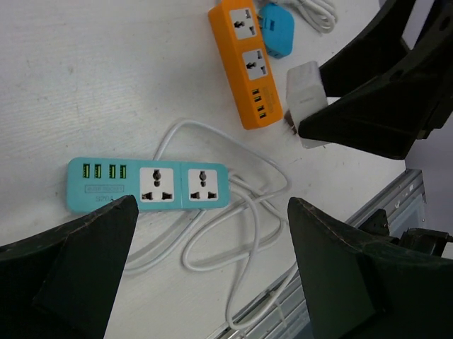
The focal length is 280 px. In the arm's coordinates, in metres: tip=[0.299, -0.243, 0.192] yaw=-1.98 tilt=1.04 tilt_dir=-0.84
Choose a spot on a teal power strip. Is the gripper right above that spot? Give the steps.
Teal power strip: at (161, 185)
Going straight down, the gripper lands at: (132, 191)
Error right in the picture: about 0.027 m
Error up in the picture: about 0.005 m
Picture right, in the arm's axes = (cos(yaw), sin(yaw)) = (cos(-1.98), sin(-1.98)) = (-0.398, -0.917)
Picture up, in the arm's axes = (-sin(yaw), cos(yaw)) = (0.917, -0.398)
Move = error right * picture right + error up * picture up = 0.027 * (-0.398, -0.917) + 0.005 * (0.917, -0.398) = (-0.006, -0.027) m
Target = tip + move = (0.299, -0.243) + (-0.006, -0.027) = (0.293, -0.270) m
Distance to move = sqrt((-0.006)^2 + (-0.027)^2) = 0.028 m
Lined up (within 0.02 m)? 0.028 >= 0.02, so no
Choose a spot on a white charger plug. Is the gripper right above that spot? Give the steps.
White charger plug: at (306, 93)
Going straight down, the gripper lands at: (132, 191)
Error right in the picture: about 0.090 m
Error up in the picture: about 0.077 m
Picture right, in the arm's axes = (cos(yaw), sin(yaw)) = (cos(-1.98), sin(-1.98)) = (-0.398, -0.917)
Picture up, in the arm's axes = (-sin(yaw), cos(yaw)) = (0.917, -0.398)
Move = error right * picture right + error up * picture up = 0.090 * (-0.398, -0.917) + 0.077 * (0.917, -0.398) = (0.035, -0.113) m
Target = tip + move = (0.299, -0.243) + (0.035, -0.113) = (0.334, -0.356) m
Distance to move = sqrt(0.035^2 + (-0.113)^2) = 0.118 m
Lined up (within 0.02 m)? 0.118 >= 0.02, so no
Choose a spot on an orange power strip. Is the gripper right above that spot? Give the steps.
Orange power strip: at (233, 19)
Going straight down, the gripper lands at: (132, 191)
Error right in the picture: about 0.117 m
Error up in the picture: about 0.201 m
Picture right, in the arm's axes = (cos(yaw), sin(yaw)) = (cos(-1.98), sin(-1.98)) = (-0.398, -0.917)
Picture up, in the arm's axes = (-sin(yaw), cos(yaw)) = (0.917, -0.398)
Move = error right * picture right + error up * picture up = 0.117 * (-0.398, -0.917) + 0.201 * (0.917, -0.398) = (0.138, -0.187) m
Target = tip + move = (0.299, -0.243) + (0.138, -0.187) = (0.437, -0.430) m
Distance to move = sqrt(0.138^2 + (-0.187)^2) = 0.232 m
Lined up (within 0.02 m)? 0.232 >= 0.02, so no
